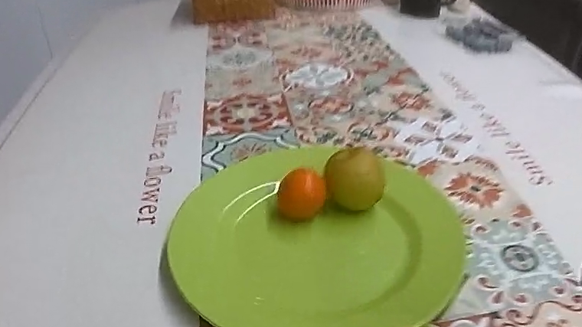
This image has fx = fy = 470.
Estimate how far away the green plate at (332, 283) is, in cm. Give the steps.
Real size ≈ 21.4 cm
Edges: (167, 251), (465, 251)
Apparent size = 465 − 167 = 298 px
Depth = focal length × real size / apparent size = 470 × 21.4 / 298 = 33.8 cm
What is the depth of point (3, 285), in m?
0.348
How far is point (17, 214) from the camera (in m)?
0.421
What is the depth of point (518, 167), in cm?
41.8
